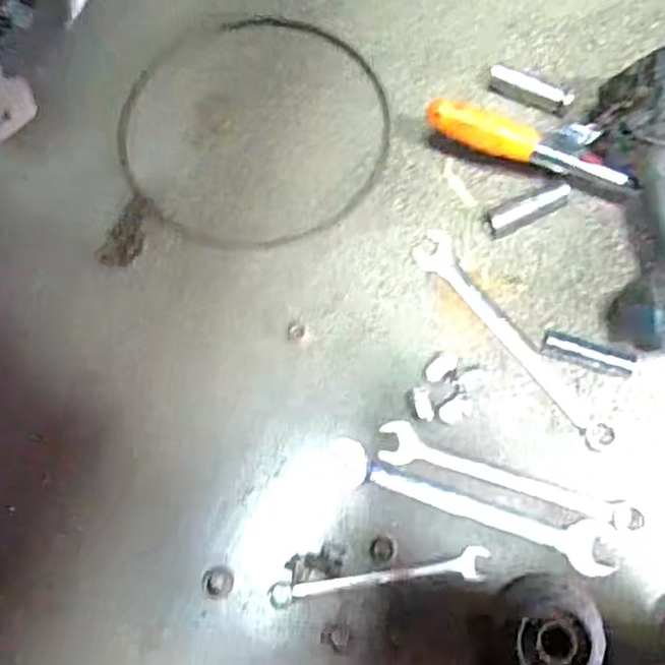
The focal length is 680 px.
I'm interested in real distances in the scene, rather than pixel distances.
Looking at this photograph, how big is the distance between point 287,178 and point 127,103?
0.172 m

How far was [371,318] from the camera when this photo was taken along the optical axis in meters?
0.604

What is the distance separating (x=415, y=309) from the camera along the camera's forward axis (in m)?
0.604

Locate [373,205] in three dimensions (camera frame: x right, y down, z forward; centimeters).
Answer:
(3.8, -11.8, 63.1)

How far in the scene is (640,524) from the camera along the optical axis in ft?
1.829

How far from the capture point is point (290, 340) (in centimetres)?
59.9

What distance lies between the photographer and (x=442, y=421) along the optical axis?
57.0cm

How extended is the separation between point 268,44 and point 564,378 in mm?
431

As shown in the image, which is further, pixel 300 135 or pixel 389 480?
pixel 300 135

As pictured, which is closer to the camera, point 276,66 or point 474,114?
point 474,114

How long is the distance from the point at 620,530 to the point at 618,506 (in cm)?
1.9

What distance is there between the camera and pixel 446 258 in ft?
2.020

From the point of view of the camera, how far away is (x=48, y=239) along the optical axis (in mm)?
618

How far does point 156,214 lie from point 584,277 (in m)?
0.399

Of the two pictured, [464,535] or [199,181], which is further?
[199,181]

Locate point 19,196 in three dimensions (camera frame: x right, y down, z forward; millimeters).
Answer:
(-287, -125, 622)

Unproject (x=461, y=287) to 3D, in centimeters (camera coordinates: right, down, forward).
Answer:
(11.6, -4.1, 60.8)

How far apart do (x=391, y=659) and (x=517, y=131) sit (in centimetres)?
45.1

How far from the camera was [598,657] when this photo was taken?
514 mm

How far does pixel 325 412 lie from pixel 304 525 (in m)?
0.095

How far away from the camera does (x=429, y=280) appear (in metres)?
0.612
